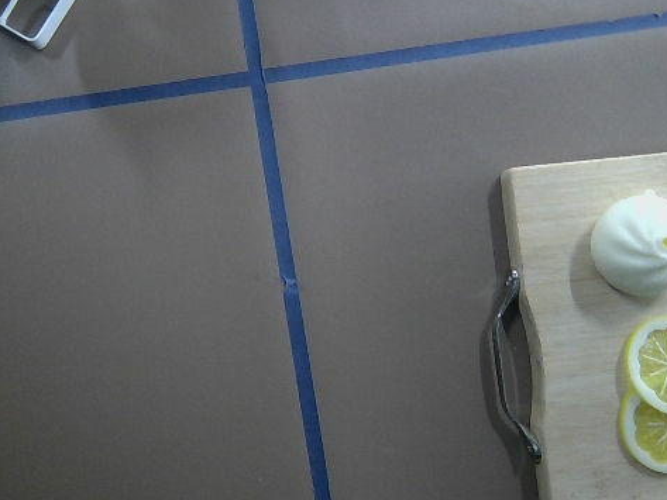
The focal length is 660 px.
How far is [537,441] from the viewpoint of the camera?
0.404m

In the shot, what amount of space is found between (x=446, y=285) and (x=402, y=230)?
0.044 m

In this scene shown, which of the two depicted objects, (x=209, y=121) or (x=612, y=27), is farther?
(x=612, y=27)

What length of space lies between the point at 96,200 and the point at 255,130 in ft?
0.360

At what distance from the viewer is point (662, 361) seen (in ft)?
1.325

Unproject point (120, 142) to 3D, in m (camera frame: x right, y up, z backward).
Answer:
(-0.134, 0.068, -0.407)

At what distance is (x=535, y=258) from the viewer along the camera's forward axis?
409mm

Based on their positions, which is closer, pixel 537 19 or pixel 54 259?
pixel 54 259

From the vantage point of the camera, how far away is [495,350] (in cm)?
41.1

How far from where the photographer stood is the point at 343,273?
0.413 meters

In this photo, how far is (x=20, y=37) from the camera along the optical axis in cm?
40.2

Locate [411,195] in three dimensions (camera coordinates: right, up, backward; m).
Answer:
(0.049, 0.035, -0.420)

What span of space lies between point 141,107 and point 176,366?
0.165 m

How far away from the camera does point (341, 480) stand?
15.82 inches

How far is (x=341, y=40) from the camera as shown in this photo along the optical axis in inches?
16.72

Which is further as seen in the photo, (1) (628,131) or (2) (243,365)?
(1) (628,131)

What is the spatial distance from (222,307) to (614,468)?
0.255 meters

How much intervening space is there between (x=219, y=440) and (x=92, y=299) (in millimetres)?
117

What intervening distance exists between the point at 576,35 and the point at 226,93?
0.753 ft

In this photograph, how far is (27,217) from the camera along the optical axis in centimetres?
39.9

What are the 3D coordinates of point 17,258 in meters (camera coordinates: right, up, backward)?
(-0.196, -0.005, -0.396)
